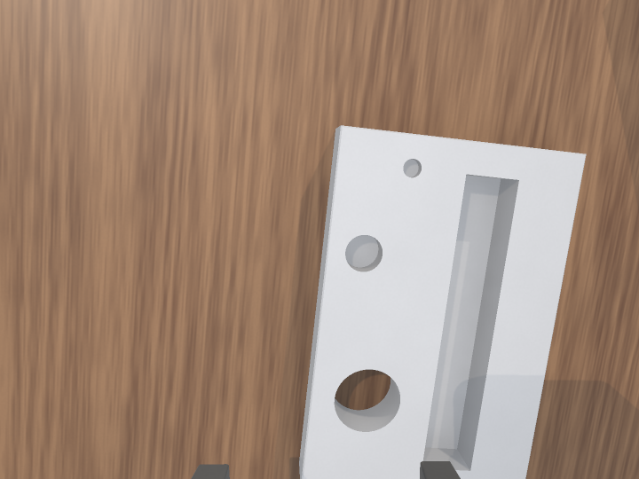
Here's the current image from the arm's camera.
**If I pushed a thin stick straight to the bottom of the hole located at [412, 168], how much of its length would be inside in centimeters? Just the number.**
0.4

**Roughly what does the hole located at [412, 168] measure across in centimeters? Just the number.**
0.6

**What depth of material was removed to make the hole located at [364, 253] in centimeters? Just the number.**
0.7

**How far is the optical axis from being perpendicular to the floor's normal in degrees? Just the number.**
80

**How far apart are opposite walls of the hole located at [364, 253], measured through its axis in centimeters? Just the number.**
1.3

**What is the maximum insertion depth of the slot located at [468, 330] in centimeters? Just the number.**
1.4

